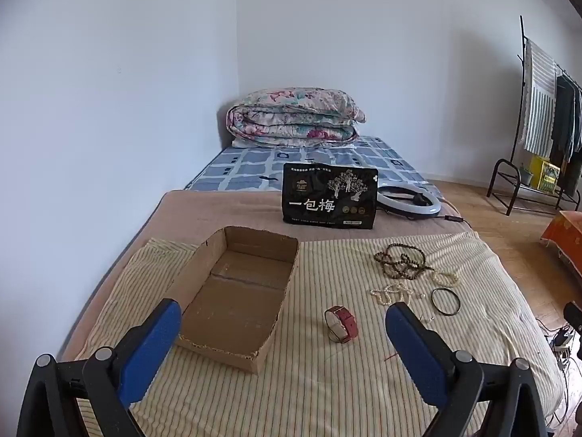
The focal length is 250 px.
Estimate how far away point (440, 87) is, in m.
1.373
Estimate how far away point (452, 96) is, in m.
1.389
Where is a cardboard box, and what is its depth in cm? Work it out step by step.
Location: (230, 291)
Endpoints: (176, 276), (280, 307)
Apparent size = √((280 − 176)² + (307 − 276)²) = 109 px
Actual size ≈ 18.3 cm
Depth = focal length × actual size / apparent size = 250 × 18.3 / 109 = 42.0 cm
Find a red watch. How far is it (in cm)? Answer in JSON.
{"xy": [339, 318], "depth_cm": 32.8}
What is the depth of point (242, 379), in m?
0.298
